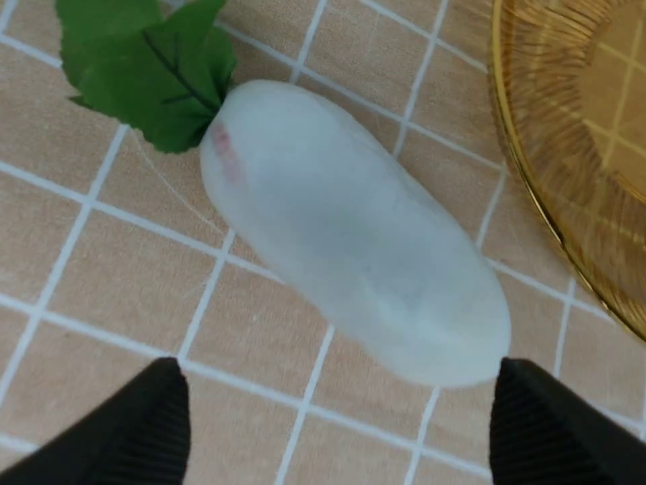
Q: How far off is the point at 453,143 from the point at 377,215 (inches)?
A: 3.2
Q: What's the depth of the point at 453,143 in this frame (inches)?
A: 9.9
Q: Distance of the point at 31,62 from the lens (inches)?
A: 8.2
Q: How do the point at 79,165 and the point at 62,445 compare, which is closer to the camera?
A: point at 62,445
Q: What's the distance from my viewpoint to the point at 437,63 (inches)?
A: 10.0
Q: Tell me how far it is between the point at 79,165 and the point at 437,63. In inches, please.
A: 5.8
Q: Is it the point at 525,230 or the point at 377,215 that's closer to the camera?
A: point at 377,215
